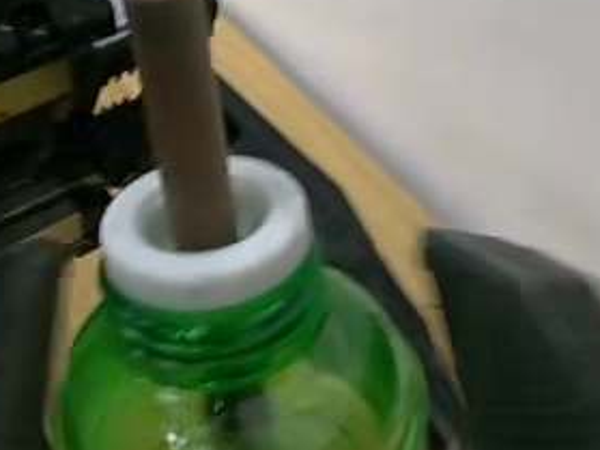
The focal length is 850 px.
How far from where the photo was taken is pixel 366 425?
97mm

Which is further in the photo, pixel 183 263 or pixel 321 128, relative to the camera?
pixel 321 128

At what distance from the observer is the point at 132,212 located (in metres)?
0.092

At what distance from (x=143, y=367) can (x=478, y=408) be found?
36 millimetres

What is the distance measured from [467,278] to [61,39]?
0.228ft

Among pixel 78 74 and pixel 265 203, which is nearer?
pixel 265 203

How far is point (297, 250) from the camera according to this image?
91 millimetres

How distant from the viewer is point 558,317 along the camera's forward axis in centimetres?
8.4

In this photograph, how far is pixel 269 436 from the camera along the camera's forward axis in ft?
0.305

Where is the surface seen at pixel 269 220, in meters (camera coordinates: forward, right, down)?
(0.092, -0.004, 0.000)

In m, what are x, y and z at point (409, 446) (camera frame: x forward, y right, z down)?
(0.102, 0.012, 0.026)

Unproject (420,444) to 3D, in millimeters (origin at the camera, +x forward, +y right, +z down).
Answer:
(107, 14, 27)

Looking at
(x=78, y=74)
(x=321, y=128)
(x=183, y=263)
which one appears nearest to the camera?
(x=183, y=263)

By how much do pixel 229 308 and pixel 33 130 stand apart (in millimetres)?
66

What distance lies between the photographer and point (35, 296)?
8.1 cm

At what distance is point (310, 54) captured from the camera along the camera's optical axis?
490 millimetres

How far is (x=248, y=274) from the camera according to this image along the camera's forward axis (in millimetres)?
85

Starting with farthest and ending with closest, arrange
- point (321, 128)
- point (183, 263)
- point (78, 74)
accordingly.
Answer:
1. point (321, 128)
2. point (78, 74)
3. point (183, 263)

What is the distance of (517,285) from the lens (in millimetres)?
88

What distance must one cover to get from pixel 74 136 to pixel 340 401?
73 mm
